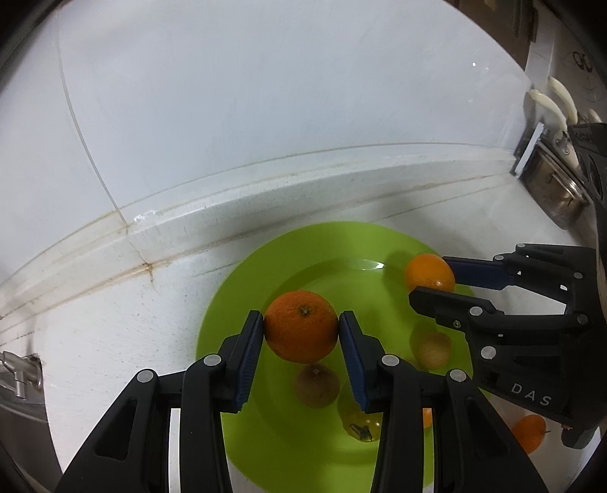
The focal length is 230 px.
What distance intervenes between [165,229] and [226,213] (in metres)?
0.052

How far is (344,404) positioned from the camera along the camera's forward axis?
0.119 m

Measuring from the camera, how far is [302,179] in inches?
7.48

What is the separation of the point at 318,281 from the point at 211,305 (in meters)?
0.079

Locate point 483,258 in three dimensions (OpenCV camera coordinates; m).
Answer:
(0.205, 0.001, 0.203)

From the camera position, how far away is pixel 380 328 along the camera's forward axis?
0.154m

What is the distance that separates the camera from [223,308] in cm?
14.4

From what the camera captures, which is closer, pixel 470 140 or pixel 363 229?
pixel 363 229

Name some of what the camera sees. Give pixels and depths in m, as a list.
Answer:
- green plate (235,288): 0.153 m
- white speckled counter (114,322): 0.147 m

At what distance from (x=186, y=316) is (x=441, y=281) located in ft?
0.588

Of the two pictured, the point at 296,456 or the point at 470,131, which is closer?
the point at 296,456

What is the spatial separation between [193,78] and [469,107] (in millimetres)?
307

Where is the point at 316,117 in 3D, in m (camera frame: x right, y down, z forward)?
(0.013, -0.109, 0.158)

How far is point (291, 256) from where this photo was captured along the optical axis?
0.173m

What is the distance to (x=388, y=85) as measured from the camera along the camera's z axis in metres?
0.150

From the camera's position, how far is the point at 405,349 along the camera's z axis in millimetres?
144

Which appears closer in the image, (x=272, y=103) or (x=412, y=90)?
(x=272, y=103)

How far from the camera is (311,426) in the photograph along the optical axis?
114mm
